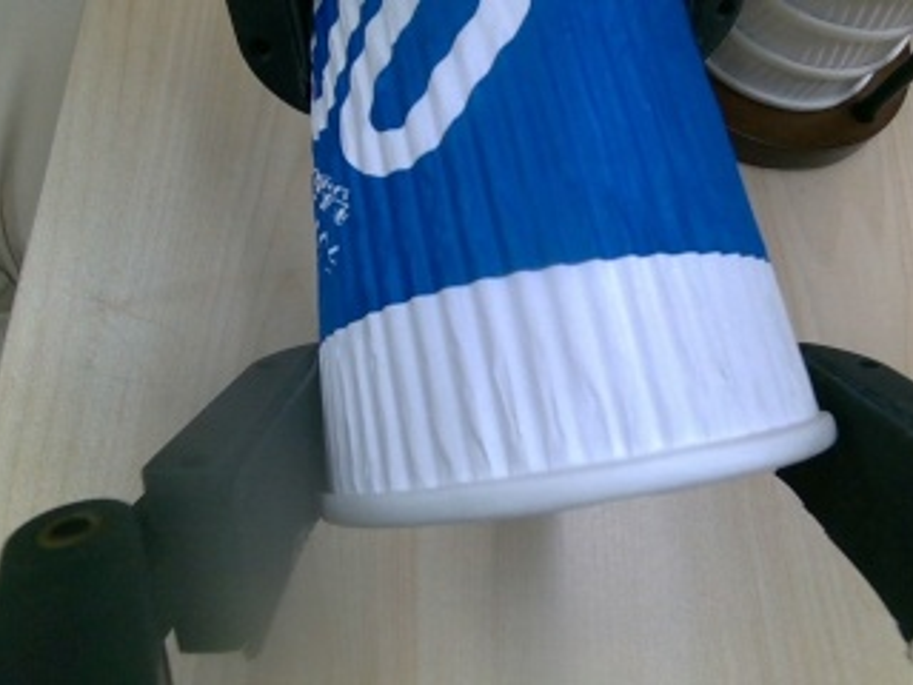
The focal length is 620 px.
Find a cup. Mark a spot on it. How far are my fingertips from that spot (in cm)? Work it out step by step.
Where the fingertips would meet: at (550, 377), depth ≈ 11.2 cm
Cup: at (563, 369), depth ≈ 6.7 cm
Ahead = object depth - fingertip depth = 6.7 - 11.2 = -4.5 cm
Right of the fingertips ≈ -0.2 cm
Down from the fingertips ≈ -0.4 cm
Distance = sqrt(ahead^2 + right^2 + down^2) = sqrt((-4.5)^2 + (-0.2)^2 + (-0.4)^2) = 4.5 cm
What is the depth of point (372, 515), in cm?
7.4
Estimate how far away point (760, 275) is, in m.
0.08
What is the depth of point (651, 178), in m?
0.07
